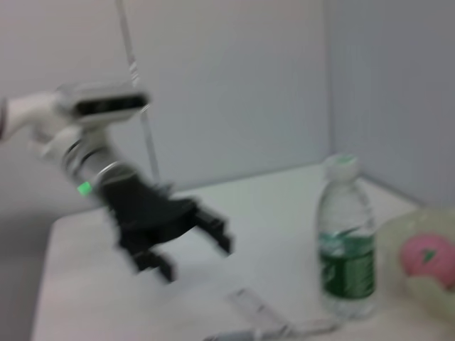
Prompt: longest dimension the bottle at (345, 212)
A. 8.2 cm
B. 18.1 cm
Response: B. 18.1 cm

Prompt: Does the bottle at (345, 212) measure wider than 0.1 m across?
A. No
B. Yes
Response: A. No

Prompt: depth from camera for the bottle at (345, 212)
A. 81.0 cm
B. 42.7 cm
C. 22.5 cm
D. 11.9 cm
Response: B. 42.7 cm

